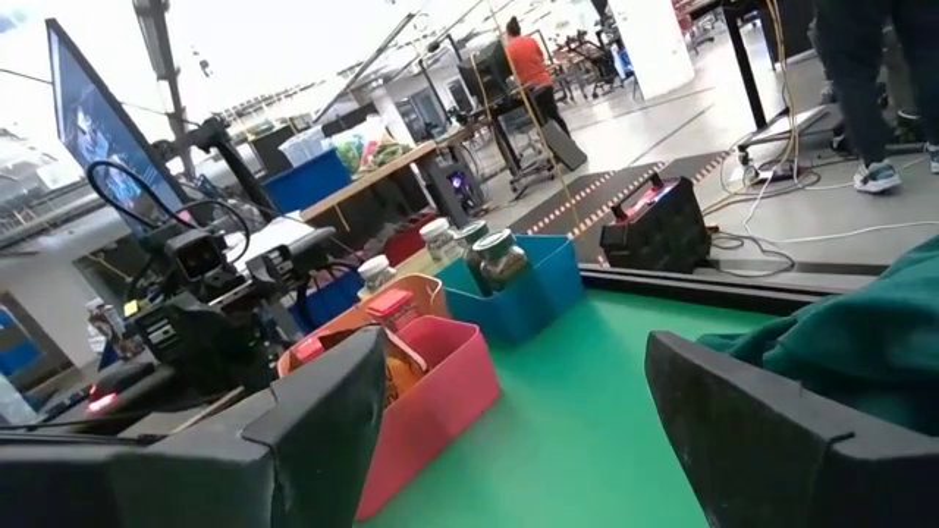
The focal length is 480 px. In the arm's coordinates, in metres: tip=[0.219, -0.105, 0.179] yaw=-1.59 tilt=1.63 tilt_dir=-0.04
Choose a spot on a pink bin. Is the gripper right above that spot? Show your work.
Pink bin: at (442, 405)
Going straight down, the gripper lands: below the picture
Gap right in the picture ≈ -0.115 m
Gap up in the picture ≈ 0.248 m
Picture right, in the arm's axes = (cos(yaw), sin(yaw)) = (cos(-1.59), sin(-1.59)) = (-0.019, -1.000)
Picture up, in the arm's axes = (-sin(yaw), cos(yaw)) = (1.000, -0.019)
Move = gap right × picture right + gap up × picture up = -0.115 × (-0.019, -1.000) + 0.248 × (1.000, -0.019) = (0.250, 0.110) m
Target = tip + move = (0.219, -0.105) + (0.250, 0.110) = (0.469, 0.005) m
Distance to move = √(0.250² + 0.110²) = 0.273 m
Lined up (within 0.02 m)? 0.273 ≥ 0.02, so no
